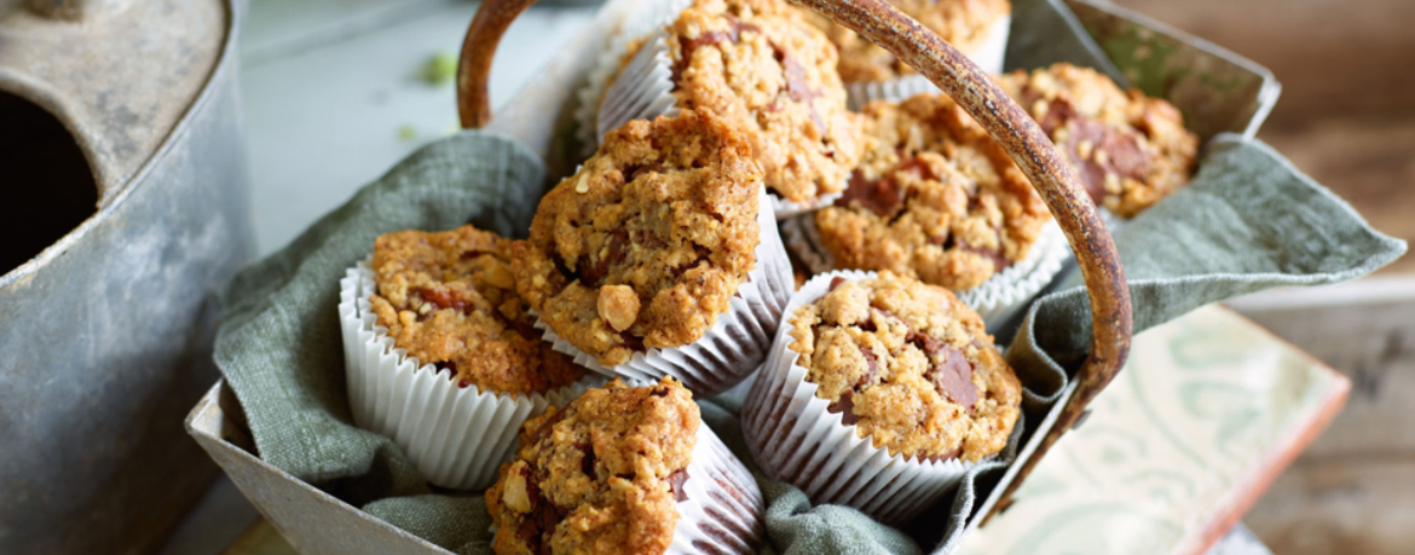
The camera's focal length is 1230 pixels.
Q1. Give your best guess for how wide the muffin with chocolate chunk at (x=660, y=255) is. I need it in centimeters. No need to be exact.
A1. 6 cm

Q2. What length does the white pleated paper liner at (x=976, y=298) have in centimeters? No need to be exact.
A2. 7 cm

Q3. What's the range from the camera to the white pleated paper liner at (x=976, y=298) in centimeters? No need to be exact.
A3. 33 cm

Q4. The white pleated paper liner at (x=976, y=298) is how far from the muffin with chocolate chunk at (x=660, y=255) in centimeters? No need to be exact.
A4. 10 cm

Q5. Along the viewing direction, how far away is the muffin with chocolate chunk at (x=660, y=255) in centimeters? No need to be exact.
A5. 29 cm

